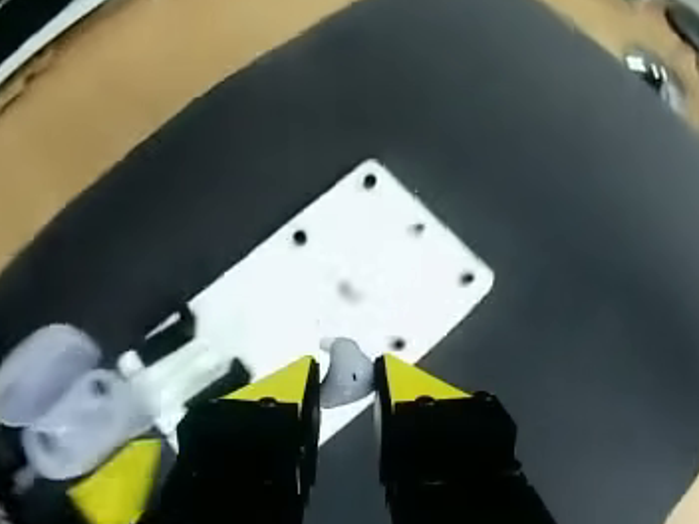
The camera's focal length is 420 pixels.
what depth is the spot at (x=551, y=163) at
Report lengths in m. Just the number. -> 0.388
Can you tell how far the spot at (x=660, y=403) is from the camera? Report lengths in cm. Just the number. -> 31.7
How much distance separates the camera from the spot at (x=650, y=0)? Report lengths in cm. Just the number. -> 154.7
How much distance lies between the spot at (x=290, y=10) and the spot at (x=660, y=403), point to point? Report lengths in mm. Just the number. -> 1666
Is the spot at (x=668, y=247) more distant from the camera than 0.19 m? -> yes
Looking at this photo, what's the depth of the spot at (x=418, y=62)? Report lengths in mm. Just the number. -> 424
